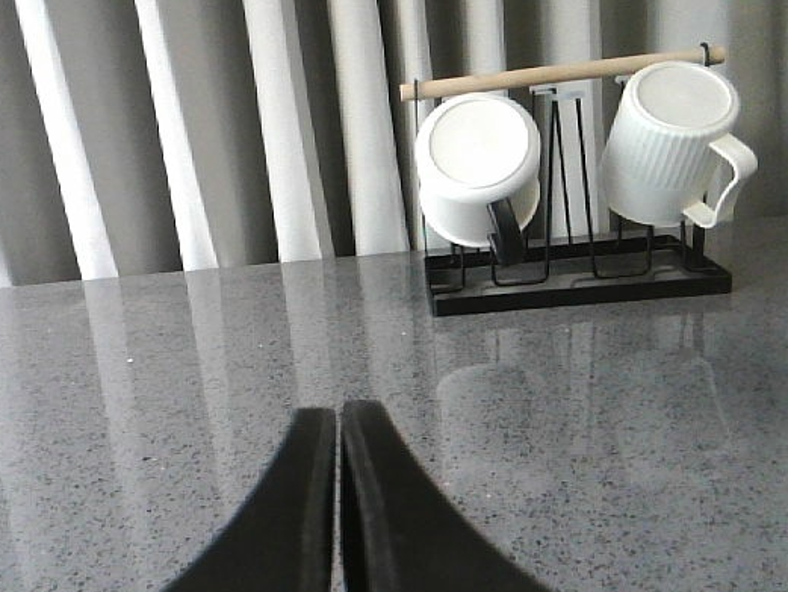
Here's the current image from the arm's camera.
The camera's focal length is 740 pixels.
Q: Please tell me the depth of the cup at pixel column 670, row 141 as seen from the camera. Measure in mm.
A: I'd estimate 514 mm.
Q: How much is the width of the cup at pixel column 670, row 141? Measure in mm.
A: Maybe 100 mm.
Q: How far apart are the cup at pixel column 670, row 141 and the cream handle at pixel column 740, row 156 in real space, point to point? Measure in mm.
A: It's about 45 mm.
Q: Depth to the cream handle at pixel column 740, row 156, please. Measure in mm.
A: Close to 504 mm.
